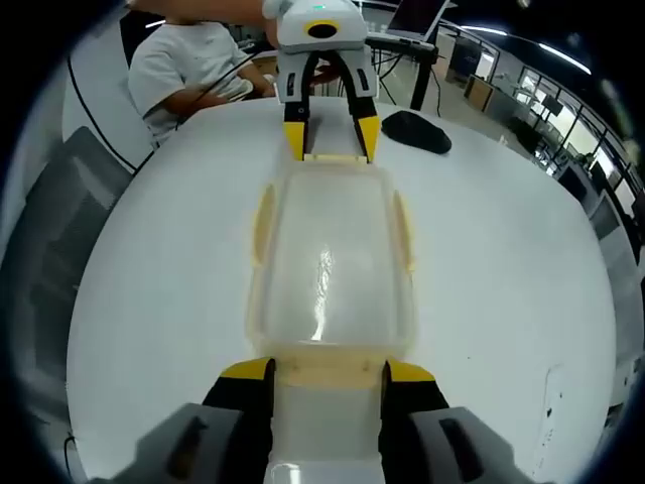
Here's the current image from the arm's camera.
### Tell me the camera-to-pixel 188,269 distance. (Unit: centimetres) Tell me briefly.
Its depth is about 15.2 cm.

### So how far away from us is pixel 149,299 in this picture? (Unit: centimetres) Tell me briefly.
13.7 cm from the camera.

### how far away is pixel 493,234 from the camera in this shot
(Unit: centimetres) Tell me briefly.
Close to 17.6 cm.

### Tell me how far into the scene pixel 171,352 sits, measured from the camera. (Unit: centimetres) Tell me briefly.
Its depth is about 11.9 cm.

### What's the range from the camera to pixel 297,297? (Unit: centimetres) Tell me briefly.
13.8 cm or so.

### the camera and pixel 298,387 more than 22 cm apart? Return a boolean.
false

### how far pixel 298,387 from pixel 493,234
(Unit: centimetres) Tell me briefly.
~23.4 cm

